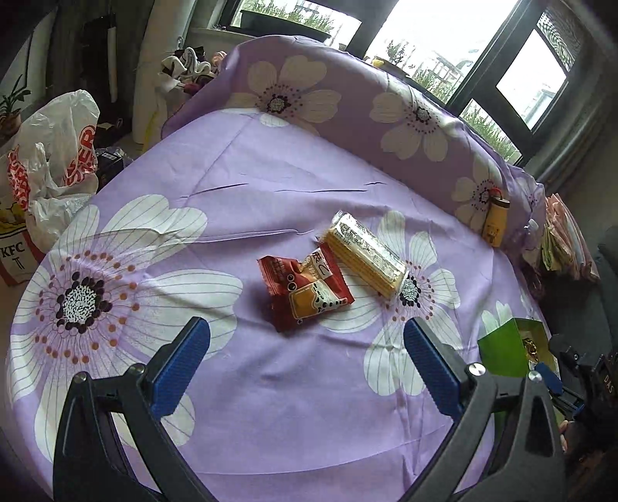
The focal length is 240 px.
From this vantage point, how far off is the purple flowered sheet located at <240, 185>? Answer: ~24.3 cm
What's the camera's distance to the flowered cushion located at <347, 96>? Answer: ~42.1 cm
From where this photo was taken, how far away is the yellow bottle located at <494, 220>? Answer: ~52.0 cm
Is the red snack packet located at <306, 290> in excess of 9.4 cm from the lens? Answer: yes
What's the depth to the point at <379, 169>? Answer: ~45.3 cm
